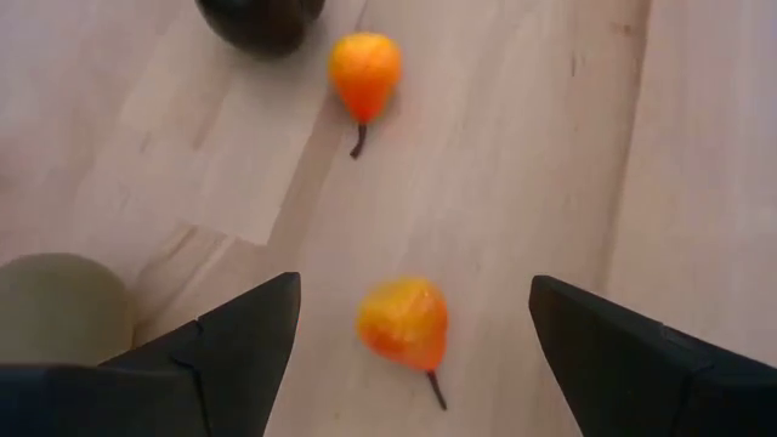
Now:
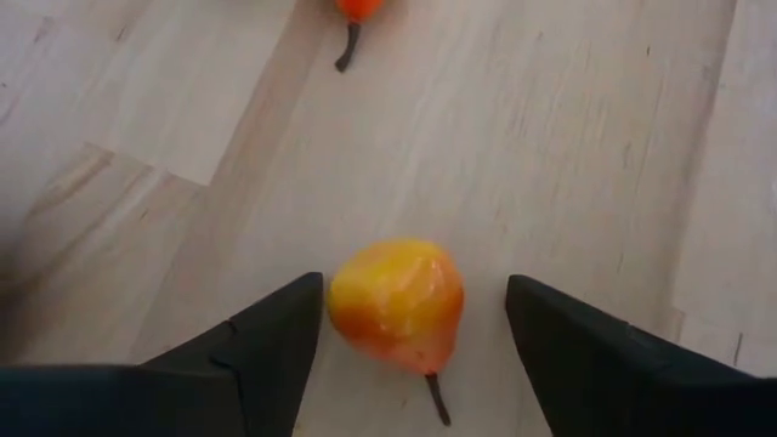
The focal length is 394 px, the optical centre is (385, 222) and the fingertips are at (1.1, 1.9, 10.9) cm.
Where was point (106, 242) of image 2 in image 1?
[196, 291]
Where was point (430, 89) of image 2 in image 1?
[420, 167]
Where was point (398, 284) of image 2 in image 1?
[402, 308]
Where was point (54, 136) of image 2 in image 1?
[157, 217]
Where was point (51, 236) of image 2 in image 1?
[159, 287]
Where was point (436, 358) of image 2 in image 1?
[433, 360]
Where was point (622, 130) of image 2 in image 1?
[562, 185]
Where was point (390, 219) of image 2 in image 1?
[396, 263]
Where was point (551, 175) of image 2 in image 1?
[512, 223]
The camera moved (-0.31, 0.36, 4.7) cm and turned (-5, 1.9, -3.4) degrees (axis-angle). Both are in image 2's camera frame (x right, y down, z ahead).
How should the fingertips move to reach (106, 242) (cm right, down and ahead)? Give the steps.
Same point in image 1: (196, 291)
Lens distortion: small
Without the rotation = (196, 291) rotated by (5, -1.9, 3.4) degrees = (179, 245)
Shift in x = 179 - 106 = 73 px
Pixels from centre = 179 - 385 = -206 px
Depth = (focal length × move right - pixels from centre × move ahead) / shift = (394 × (-0.31) - (-206) × 4.7) / 73 = (-122.14 - (-968.2)) / 73 = 846.06 / 73 = 11.6 cm
Right of the camera = (x - centre x) × depth / focal length = (106 - 385) × 11.6 / 394 = -8.2 cm
Down from the camera = (y - centre y) × depth / focal length = (242 - 222) × 11.6 / 394 = 0.6 cm
From the fingertips = (right, down, depth) - fingertips = (-8.2, 0.6, 11.6) - (1.1, 1.9, 10.9) = (-9.3, -1.3, 0.7) cm
If I closed now, would that point be between the fingertips? no
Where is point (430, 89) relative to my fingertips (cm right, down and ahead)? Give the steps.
Same point in image 1: (420, 167)
Lens distortion: small
Without the rotation = (420, 167) rotated by (5, -1.9, 3.4) degrees = (412, 133)
Shift in y = 133 - 89 = 44 px
Pixels from centre = 133 - 222 = -89 px
Depth = (focal length × move down - pixels from centre × move ahead) / shift = (394 × 0.36 - (-89) × 4.7) / 44 = (141.84 - (-418.3)) / 44 = 560.14 / 44 = 12.7 cm
Right of the camera = (x - centre x) × depth / focal length = (430 - 385) × 12.7 / 394 = 1.5 cm
Down from the camera = (y - centre y) × depth / focal length = (89 - 222) × 12.7 / 394 = -4.3 cm
From the fingertips = (right, down, depth) - fingertips = (1.5, -4.3, 12.7) - (1.1, 1.9, 10.9) = (0.4, -6.2, 1.8) cm
If I closed now, would that point be between the fingertips? no
